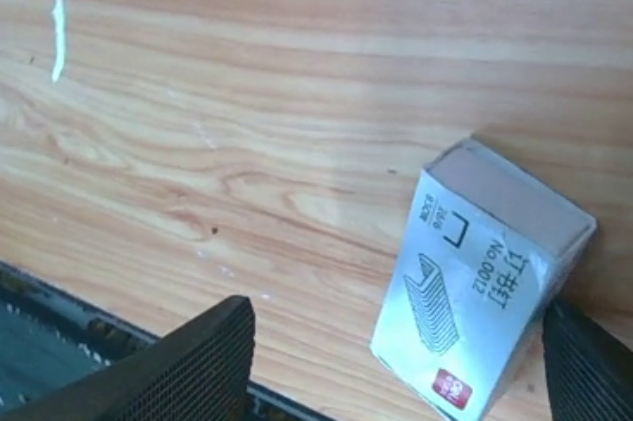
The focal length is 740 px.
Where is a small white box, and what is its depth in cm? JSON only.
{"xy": [495, 237], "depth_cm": 13.2}
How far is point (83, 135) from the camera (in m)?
0.241
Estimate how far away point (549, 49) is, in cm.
12.7
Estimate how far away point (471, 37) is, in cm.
13.6
